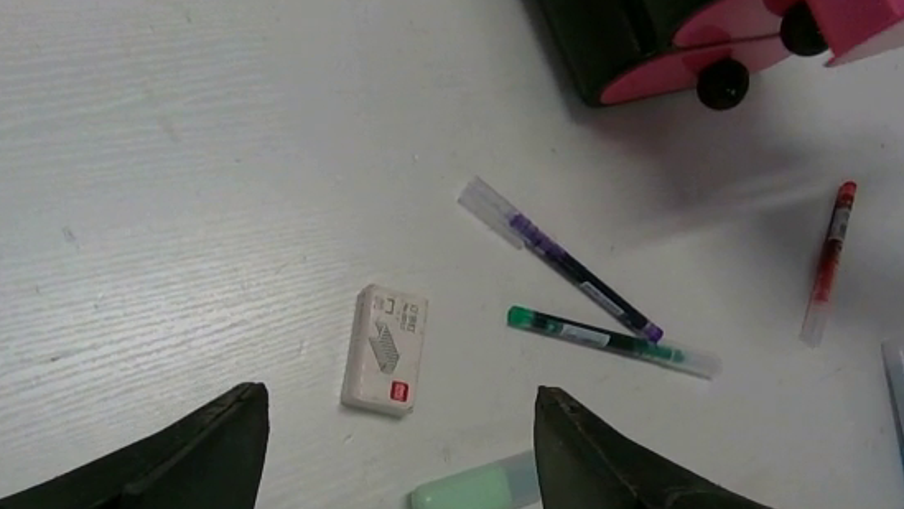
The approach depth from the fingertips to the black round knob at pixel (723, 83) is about 27.7 centimeters.
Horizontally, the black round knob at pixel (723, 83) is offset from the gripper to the right.
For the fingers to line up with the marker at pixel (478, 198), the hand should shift 3.5 centimeters right.
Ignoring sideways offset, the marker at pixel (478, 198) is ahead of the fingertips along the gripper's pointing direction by 18.9 centimeters.
